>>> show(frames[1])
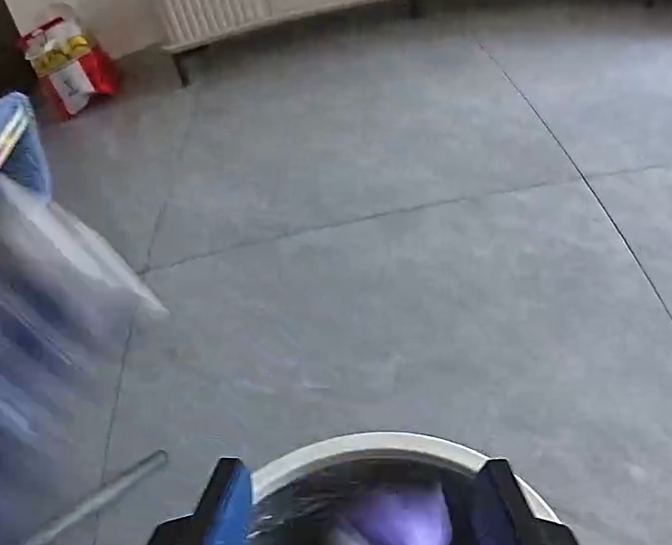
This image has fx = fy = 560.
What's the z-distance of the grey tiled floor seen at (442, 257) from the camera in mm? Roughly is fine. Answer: 819 millimeters
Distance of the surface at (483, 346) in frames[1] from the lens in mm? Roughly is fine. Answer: 683 millimeters
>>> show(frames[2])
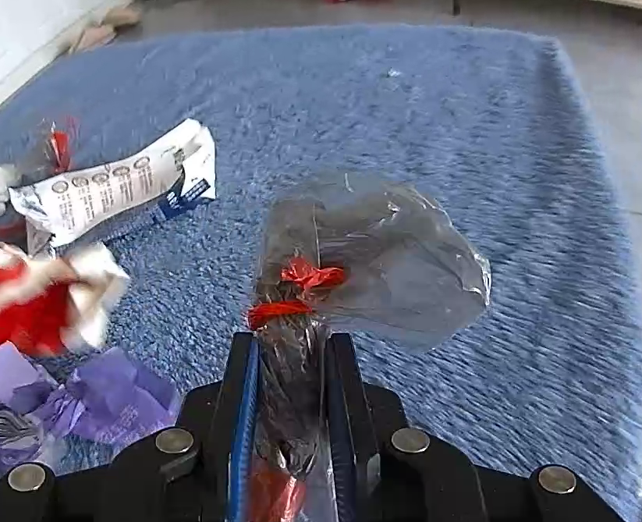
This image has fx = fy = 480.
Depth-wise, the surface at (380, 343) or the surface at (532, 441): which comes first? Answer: The surface at (532, 441)
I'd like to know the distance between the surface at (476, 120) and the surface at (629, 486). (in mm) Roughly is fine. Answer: 227 millimeters
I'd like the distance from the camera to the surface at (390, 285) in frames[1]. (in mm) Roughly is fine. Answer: 801 millimeters
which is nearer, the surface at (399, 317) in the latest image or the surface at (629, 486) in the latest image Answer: The surface at (399, 317) in the latest image
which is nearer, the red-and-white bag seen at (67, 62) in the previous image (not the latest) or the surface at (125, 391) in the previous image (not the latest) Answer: The surface at (125, 391) in the previous image (not the latest)
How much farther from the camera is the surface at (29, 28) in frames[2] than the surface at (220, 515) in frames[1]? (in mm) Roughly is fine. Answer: 1628 millimeters
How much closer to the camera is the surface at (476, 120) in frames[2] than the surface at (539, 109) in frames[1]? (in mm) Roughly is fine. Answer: 795 millimeters
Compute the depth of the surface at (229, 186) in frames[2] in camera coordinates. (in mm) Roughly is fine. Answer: 287 millimeters
